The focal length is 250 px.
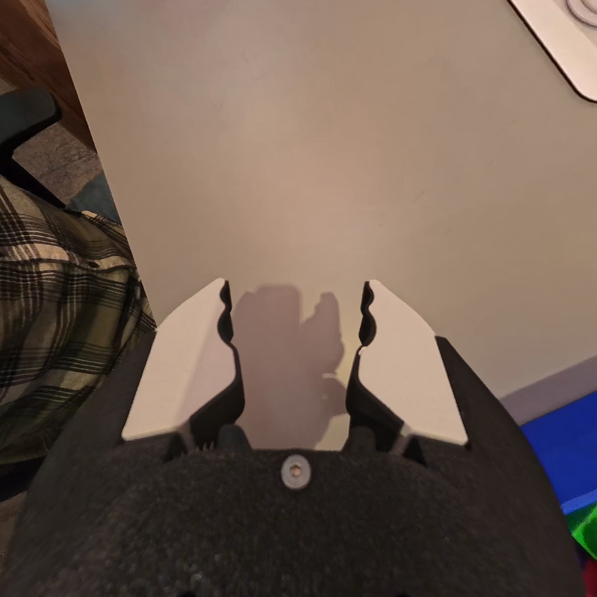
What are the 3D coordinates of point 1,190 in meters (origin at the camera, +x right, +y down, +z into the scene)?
(-0.357, -0.130, 0.301)

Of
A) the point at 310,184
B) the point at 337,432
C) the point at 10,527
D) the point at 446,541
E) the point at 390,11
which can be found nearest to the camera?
the point at 446,541

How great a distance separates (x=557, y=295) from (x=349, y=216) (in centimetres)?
21.7

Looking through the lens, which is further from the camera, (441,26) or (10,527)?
(10,527)

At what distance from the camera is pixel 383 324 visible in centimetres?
9.4

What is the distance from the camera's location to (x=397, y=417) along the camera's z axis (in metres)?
0.063

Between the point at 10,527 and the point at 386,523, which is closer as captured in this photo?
the point at 386,523

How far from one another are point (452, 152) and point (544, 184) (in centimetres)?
9.8

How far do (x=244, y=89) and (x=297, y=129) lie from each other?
90 millimetres

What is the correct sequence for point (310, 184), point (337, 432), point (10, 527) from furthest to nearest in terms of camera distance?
point (10, 527) > point (310, 184) > point (337, 432)

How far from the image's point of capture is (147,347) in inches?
3.24

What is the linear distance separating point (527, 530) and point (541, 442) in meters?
0.218

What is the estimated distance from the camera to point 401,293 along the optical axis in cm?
25.9

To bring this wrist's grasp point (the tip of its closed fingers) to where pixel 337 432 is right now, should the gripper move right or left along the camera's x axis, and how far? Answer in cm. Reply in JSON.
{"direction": "right", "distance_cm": 3.8}

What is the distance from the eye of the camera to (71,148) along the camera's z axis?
1.245 meters

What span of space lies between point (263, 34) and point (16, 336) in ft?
1.500

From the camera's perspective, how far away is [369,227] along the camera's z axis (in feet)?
0.894

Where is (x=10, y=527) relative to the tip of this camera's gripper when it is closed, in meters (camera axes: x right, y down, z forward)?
(-1.124, 0.903, 0.835)

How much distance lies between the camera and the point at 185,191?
29.9cm

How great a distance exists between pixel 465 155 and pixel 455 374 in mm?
300

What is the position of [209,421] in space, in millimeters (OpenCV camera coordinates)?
(-23, 32, 65)

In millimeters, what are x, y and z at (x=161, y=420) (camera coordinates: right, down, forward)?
(-34, 30, 61)

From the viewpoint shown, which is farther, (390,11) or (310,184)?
(390,11)

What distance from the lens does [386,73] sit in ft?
0.974

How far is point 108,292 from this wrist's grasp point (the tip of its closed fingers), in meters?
0.348

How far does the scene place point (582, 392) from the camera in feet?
0.757

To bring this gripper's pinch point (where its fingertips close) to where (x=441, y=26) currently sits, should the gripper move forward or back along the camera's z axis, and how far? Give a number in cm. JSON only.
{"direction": "forward", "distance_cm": 15.5}
